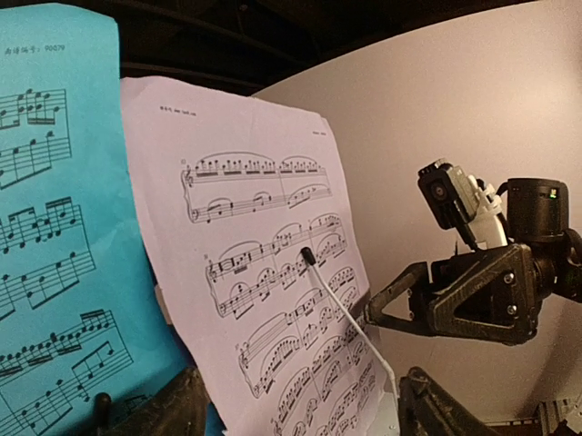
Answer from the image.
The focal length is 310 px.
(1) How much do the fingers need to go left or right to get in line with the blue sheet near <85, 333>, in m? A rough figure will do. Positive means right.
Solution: -0.07
